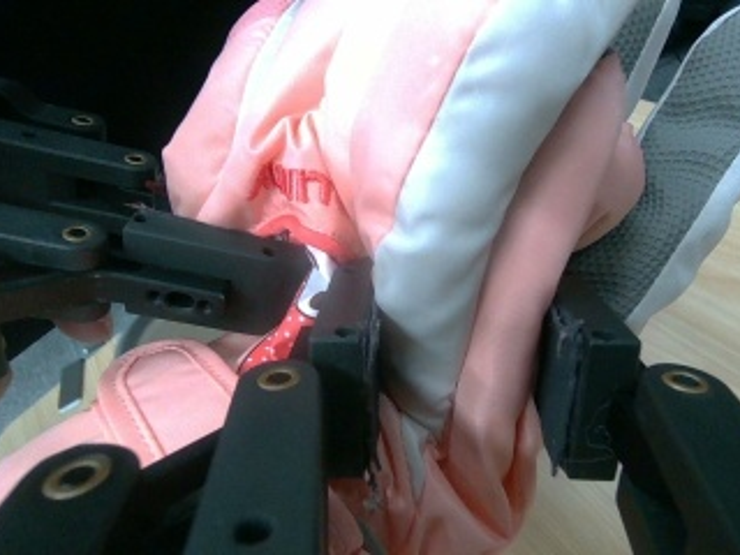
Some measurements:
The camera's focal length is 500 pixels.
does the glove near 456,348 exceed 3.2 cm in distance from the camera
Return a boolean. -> True
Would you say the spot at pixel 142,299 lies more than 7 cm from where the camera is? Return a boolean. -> True
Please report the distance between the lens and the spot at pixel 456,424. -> About 8.3 cm.
